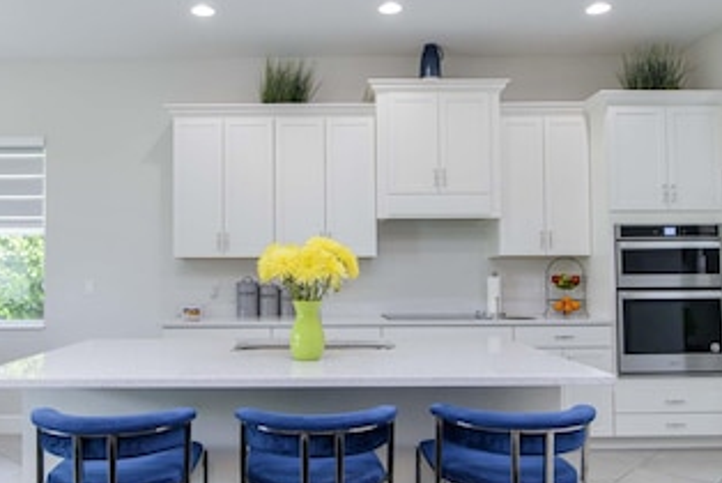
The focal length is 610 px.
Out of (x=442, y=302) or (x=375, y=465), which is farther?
(x=442, y=302)

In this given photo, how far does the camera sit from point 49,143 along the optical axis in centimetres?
483

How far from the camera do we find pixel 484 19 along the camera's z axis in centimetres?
457

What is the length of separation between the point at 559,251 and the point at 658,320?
82cm

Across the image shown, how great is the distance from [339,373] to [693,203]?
3624mm

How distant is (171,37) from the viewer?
4.56 metres

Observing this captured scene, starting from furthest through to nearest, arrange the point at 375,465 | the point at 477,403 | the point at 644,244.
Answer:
the point at 644,244, the point at 477,403, the point at 375,465

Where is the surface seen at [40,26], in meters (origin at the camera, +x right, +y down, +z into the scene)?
(-2.29, -1.51, 4.23)

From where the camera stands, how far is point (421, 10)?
4347 mm

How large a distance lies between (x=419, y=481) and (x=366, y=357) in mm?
524

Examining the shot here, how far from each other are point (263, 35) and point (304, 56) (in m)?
0.50

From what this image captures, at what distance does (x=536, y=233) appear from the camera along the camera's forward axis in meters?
4.85

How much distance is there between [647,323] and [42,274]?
15.3 ft

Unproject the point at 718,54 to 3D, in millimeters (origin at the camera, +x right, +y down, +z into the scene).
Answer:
(2538, -1314, 4941)

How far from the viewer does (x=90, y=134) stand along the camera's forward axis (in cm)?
487

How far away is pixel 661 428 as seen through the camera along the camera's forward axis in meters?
4.40

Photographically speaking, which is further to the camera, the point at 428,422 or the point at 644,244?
the point at 644,244

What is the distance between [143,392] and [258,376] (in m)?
0.60

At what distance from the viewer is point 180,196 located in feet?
14.9

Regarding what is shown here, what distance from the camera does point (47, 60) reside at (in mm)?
4872

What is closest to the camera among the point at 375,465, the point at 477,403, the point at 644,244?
the point at 375,465

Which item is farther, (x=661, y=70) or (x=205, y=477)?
(x=661, y=70)

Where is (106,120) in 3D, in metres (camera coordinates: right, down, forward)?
(-2.11, -0.98, 4.89)
